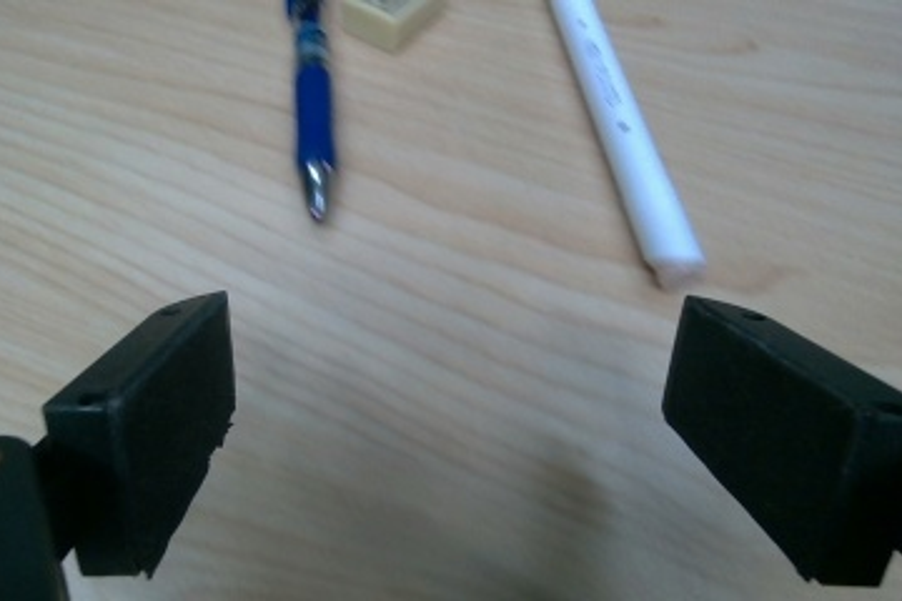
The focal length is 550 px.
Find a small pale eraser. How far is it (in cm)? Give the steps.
Location: (389, 28)
Opposite edges: (344, 26), (424, 26)
Apparent size = 424 − 344 = 80 px
Physical size ≈ 2.7 cm
Distance = focal length × physical size / apparent size = 550 × 2.7 / 80 = 18.6 cm
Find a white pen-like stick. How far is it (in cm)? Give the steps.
Location: (675, 256)
Opposite edges: (605, 148), (648, 129)
Apparent size = √((648 − 605)² + (148 − 129)²) = 47 px
Physical size ≈ 1.2 cm
Distance = focal length × physical size / apparent size = 550 × 1.2 / 47 = 14.0 cm
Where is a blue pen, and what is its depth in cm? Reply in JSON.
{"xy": [316, 156], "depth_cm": 14.8}
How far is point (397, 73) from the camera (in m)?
0.179
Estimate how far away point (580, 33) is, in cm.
17.6
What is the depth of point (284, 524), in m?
0.110
